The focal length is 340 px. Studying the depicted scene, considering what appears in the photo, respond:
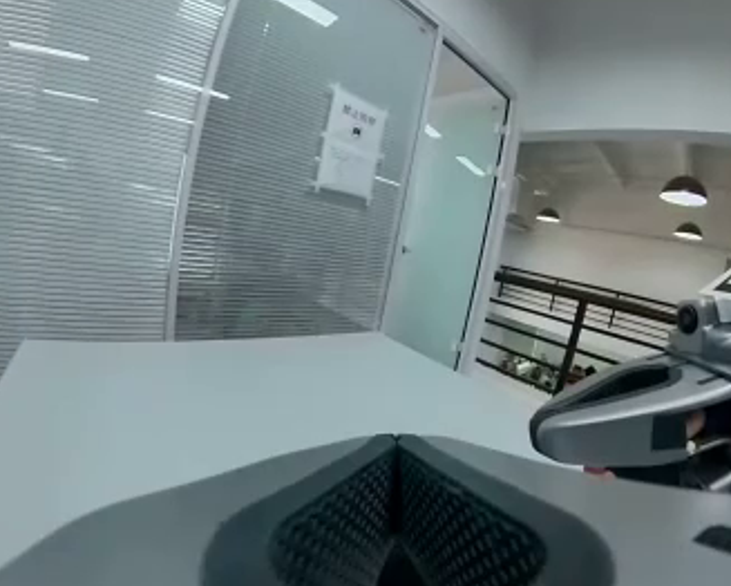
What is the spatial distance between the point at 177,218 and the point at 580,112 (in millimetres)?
2472

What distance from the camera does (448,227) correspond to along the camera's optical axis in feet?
6.880

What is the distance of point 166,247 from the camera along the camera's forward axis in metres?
1.109

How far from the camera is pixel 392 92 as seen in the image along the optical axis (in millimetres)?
1505

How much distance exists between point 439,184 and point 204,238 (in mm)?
1384

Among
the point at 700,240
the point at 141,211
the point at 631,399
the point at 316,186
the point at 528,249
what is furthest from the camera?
the point at 528,249

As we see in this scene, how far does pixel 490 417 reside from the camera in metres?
0.652

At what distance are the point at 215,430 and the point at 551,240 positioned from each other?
5.720m

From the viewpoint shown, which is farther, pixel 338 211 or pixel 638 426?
pixel 338 211

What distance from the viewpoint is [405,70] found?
1515mm

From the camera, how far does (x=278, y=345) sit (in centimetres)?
86.9

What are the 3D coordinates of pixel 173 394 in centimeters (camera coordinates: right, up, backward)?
(-33.5, -17.8, -54.4)

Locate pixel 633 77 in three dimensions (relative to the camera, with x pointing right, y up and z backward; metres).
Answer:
(1.743, 1.418, -1.562)

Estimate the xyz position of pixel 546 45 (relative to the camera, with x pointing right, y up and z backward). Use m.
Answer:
(1.395, 1.950, -2.034)

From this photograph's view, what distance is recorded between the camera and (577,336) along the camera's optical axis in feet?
6.428

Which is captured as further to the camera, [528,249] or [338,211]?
[528,249]

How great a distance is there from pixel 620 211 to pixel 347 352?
17.416 feet

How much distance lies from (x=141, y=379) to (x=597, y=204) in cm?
582.2

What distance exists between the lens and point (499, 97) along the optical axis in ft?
6.877

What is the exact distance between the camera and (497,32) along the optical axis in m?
1.838

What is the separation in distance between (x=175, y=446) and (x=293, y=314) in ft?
3.584

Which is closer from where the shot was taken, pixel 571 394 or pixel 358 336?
pixel 571 394

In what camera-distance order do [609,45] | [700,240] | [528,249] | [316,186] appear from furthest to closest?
[528,249] → [700,240] → [609,45] → [316,186]
